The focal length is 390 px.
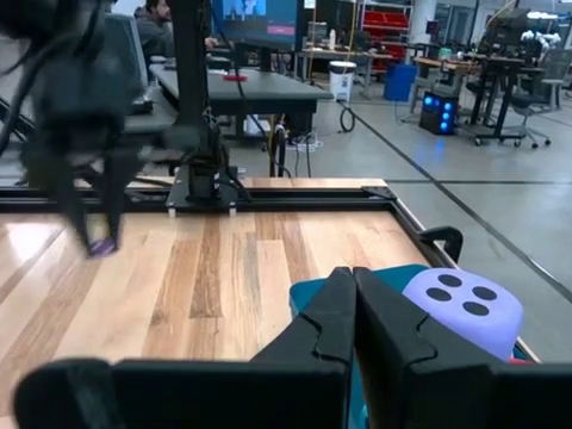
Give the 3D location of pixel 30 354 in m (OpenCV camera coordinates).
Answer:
(-0.264, 0.145, 0.419)

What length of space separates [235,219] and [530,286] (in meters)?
1.930

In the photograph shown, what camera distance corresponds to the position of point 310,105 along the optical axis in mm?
1165

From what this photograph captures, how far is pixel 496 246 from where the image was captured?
233.3cm

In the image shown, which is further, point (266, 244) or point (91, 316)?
point (266, 244)

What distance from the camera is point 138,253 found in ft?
1.962

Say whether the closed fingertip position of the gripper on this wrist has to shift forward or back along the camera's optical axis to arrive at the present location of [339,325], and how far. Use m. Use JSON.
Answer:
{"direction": "back", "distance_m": 0.039}

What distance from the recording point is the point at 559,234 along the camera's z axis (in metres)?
2.516

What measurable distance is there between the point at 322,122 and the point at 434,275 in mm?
4806

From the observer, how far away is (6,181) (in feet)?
2.475

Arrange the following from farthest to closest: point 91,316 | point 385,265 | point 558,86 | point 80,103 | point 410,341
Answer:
point 558,86 → point 385,265 → point 91,316 → point 80,103 → point 410,341

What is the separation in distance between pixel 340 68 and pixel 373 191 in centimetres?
473.7

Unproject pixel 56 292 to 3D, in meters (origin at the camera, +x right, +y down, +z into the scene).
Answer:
(-0.289, 0.099, 0.509)

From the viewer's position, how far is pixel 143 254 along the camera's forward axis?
595 mm

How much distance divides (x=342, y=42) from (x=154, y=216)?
4909mm

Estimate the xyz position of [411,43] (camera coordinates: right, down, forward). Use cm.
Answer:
(168.8, -229.1, 505.1)

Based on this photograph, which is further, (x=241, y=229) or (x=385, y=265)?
(x=241, y=229)

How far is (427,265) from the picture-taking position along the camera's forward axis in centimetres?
59.7

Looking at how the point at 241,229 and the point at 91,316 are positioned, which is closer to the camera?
the point at 91,316

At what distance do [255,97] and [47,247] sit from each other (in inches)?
27.78

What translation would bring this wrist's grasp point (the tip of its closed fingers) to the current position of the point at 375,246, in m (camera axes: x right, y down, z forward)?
(0.135, 0.035, 0.540)

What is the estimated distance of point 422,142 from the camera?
439.0 cm

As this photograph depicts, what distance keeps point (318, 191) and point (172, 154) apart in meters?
0.476

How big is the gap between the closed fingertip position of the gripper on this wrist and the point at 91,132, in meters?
0.272

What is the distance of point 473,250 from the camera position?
227.9 cm

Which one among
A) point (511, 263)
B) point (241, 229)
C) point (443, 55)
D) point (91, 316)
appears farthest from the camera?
point (443, 55)

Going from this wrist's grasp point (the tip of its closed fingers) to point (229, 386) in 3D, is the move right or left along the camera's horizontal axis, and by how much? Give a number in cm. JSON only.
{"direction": "left", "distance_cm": 2.4}
